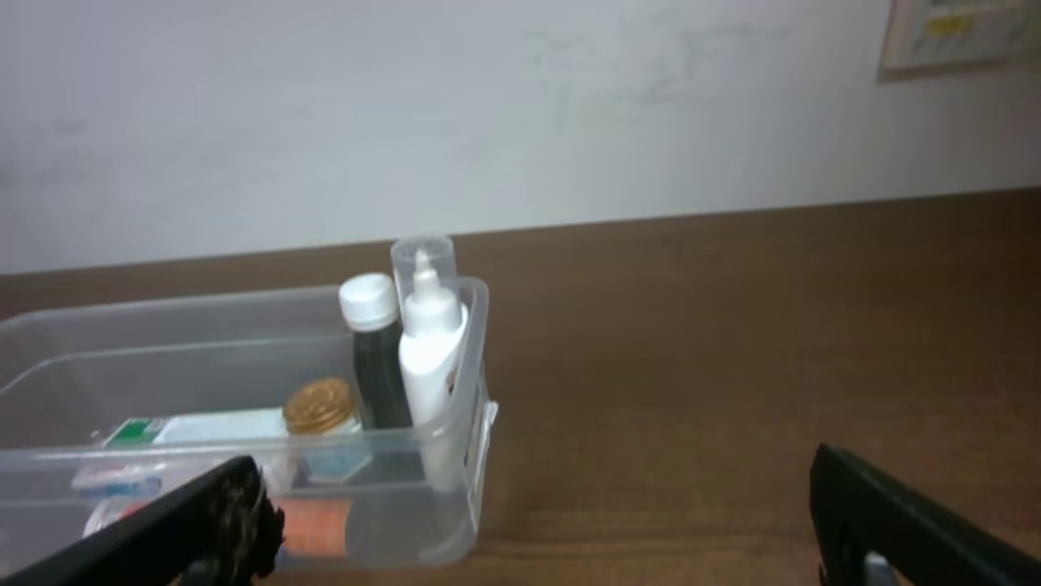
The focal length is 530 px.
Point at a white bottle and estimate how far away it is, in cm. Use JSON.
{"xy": [435, 311], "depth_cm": 26.1}
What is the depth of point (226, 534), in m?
0.08
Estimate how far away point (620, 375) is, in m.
0.38
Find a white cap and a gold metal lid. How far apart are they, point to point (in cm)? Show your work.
White cap: pixel (366, 292), depth ~ 28.2 cm
Gold metal lid: pixel (319, 406), depth ~ 30.1 cm
Gap across the image ~ 7.3 cm
Depth gap = 30.1 - 28.2 = 1.9 cm
Distance = sqrt(gap across the image**2 + depth gap**2) = sqrt(7.3**2 + 1.9**2) = 7.5 cm
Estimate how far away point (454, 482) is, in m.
0.23
